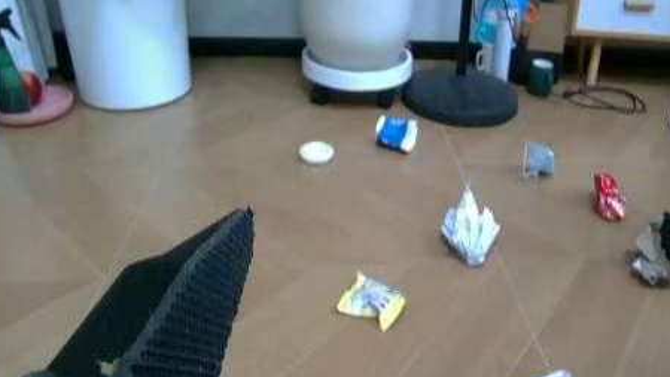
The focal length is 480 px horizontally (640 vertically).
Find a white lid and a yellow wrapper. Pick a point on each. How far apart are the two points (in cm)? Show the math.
White lid: pixel (317, 152), depth ≈ 133.4 cm
Yellow wrapper: pixel (369, 300), depth ≈ 90.2 cm
Difference in the image plane ≈ 30.8 cm
Depth difference = 133.4 - 90.2 = 43.2 cm
Distance = √(difference in the image plane² + depth difference²) = √(30.8² + 43.2²) = 53.1 cm
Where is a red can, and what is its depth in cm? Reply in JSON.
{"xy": [611, 195], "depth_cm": 119.1}
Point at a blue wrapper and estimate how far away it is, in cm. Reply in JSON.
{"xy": [395, 134], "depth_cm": 140.4}
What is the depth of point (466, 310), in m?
0.917
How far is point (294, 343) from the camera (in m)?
0.830
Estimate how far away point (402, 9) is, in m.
1.567
